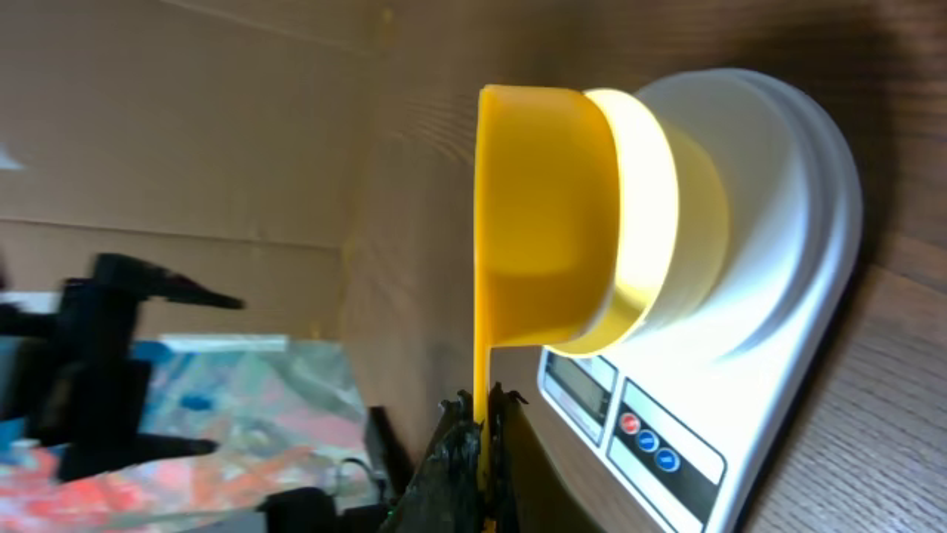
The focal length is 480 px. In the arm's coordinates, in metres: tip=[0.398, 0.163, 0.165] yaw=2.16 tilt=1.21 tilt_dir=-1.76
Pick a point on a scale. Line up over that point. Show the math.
Scale: pixel (675, 401)
Spot straight below the gripper: (898, 428)
Gap right in the picture ≈ -0.080 m
Gap up in the picture ≈ 0.010 m
Picture right, in the arm's axes = (cos(yaw), sin(yaw)) = (cos(2.16), sin(2.16)) = (-0.556, 0.831)
Picture up, in the arm's axes = (-sin(yaw), cos(yaw)) = (-0.831, -0.556)
Move = gap right × picture right + gap up × picture up = -0.080 × (-0.556, 0.831) + 0.010 × (-0.831, -0.556) = (0.036, -0.072) m
Goal = tip + move = (0.398, 0.163) + (0.036, -0.072) = (0.434, 0.091) m
Length of the move = √(0.036² + (-0.072)²) = 0.080 m
Already lined up (within 0.02 m)? 0.080 ≥ 0.02, so no
